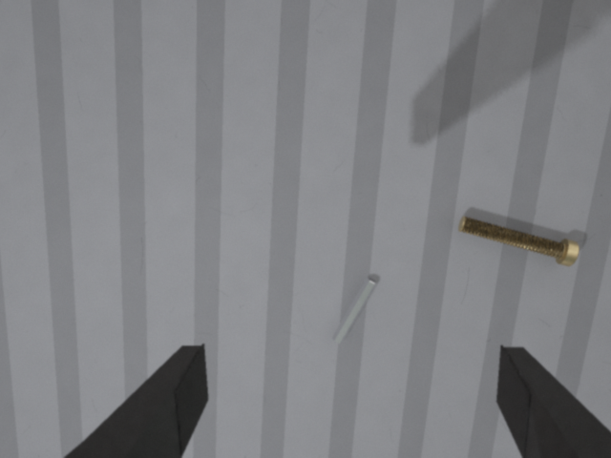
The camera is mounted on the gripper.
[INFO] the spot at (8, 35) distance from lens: 253 mm
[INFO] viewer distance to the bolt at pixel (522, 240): 240 mm
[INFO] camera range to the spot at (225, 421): 293 mm
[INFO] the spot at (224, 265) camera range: 270 mm
